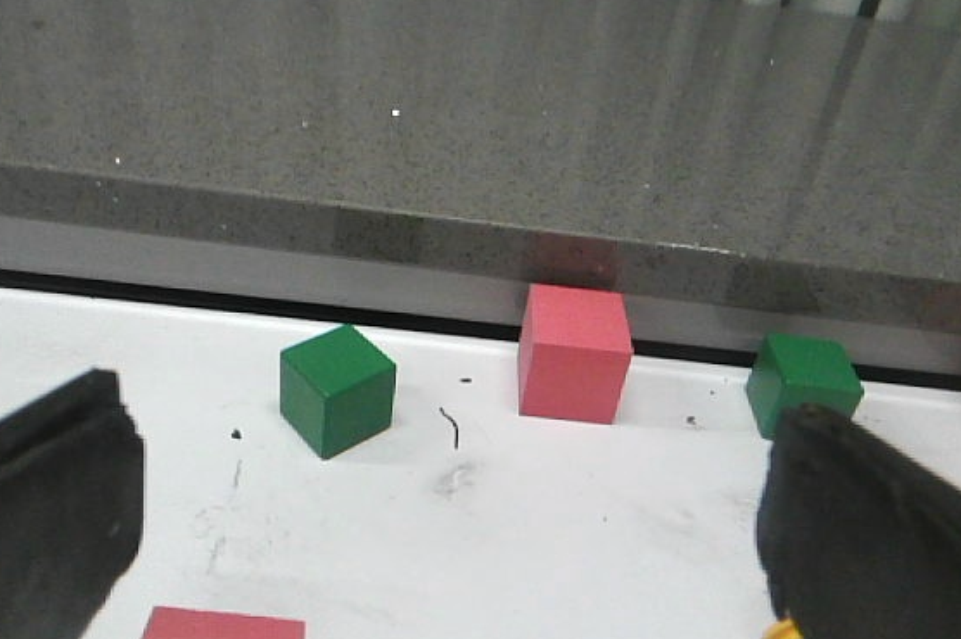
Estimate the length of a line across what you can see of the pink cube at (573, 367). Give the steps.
True span ≈ 8.2 cm
Opposite edges: (568, 419), (582, 289)
Apparent span = √((582 - 568)² + (419 - 289)²) = 131 px
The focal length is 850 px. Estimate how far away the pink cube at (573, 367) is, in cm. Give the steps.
Distance from the camera = focal length × true span / apparent span = 850 × 8.2 / 131 = 53.2 cm
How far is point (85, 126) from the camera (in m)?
0.570
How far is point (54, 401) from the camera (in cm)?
8.2
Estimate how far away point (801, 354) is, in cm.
53.0
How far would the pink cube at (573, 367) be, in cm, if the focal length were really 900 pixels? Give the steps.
Distance from the camera = focal length × true span / apparent span = 900 × 8.2 / 131 = 56.3 cm
